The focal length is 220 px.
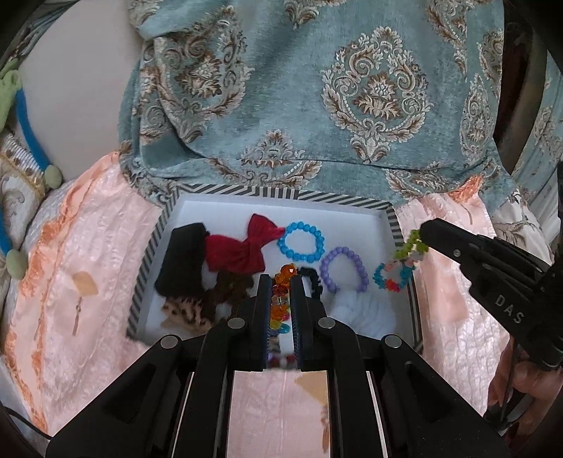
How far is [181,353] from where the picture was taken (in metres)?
0.063

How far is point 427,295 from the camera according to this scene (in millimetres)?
237

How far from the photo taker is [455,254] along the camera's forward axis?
109mm

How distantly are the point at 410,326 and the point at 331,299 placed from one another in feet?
0.356

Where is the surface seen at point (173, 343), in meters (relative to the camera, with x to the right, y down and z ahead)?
(-0.038, 0.040, 0.064)

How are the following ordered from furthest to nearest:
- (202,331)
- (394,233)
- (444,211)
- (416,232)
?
(444,211), (394,233), (202,331), (416,232)

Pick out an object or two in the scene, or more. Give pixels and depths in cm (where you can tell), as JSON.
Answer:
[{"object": "orange multicolour bead bracelet", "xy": [282, 292]}, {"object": "pale fluffy scrunchie", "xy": [366, 314], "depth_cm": 20.1}, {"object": "red bow", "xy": [243, 247], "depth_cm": 25.5}, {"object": "blue bead bracelet", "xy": [301, 241]}, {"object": "teal patterned drape", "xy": [317, 99], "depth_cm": 29.9}, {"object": "purple bead bracelet", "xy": [345, 270]}]

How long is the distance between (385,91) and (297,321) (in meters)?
0.382

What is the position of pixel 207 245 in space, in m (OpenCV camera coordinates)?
(-0.084, 0.017, 0.249)

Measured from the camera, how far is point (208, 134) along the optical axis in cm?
33.5

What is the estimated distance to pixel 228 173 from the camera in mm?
345

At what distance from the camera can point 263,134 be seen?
0.340 meters

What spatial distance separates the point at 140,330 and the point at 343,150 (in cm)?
39.3

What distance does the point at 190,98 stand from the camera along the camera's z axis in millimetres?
286

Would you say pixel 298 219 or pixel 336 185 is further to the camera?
pixel 336 185

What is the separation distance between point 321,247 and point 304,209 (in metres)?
0.067

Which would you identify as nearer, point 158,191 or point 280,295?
point 280,295

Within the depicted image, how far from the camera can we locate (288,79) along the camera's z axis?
0.922 ft
